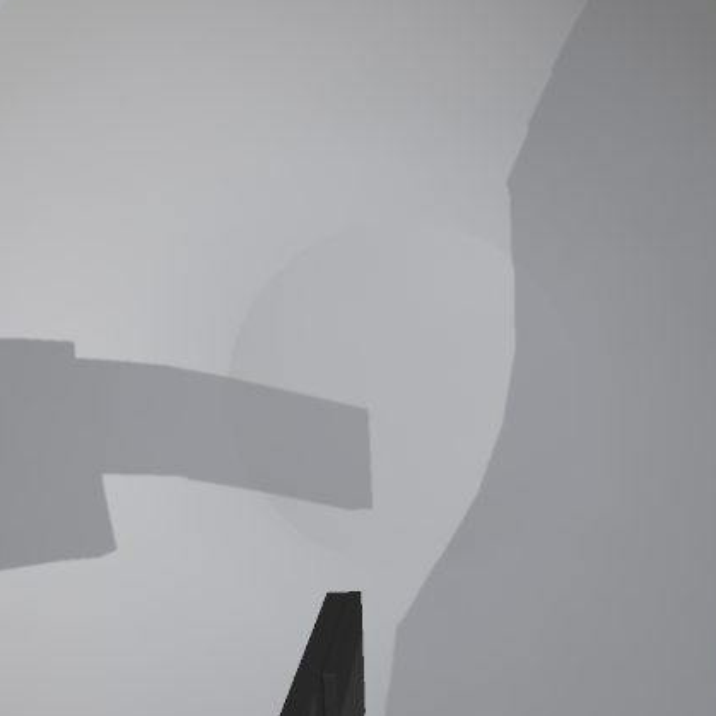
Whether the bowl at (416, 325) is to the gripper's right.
nope
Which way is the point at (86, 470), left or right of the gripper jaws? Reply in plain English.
Left!
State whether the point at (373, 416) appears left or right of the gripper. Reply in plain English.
The point at (373, 416)? left.
